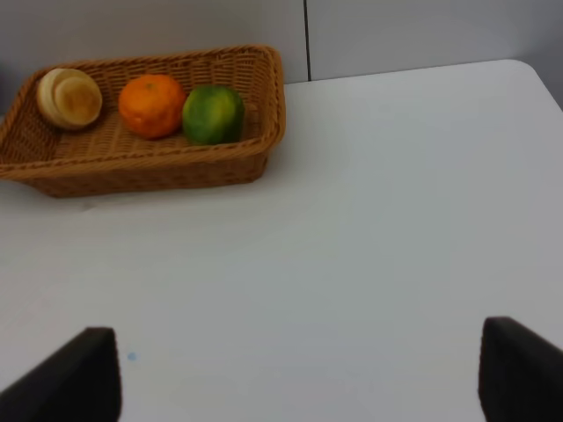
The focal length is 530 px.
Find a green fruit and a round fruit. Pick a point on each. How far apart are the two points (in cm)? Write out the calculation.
Green fruit: pixel (214, 107), depth ≈ 53.9 cm
Round fruit: pixel (151, 100), depth ≈ 56.9 cm
Offset in the image plane ≈ 7.2 cm
Depth offset = 56.9 − 53.9 = 3.0 cm
Distance = √(offset in the image plane² + depth offset²) = √(7.2² + 3.0²) = 7.8 cm
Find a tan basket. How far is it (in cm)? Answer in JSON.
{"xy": [102, 158], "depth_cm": 50.3}
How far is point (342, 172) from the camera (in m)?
0.560
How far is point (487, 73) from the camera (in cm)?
66.3
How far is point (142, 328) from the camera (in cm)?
44.7
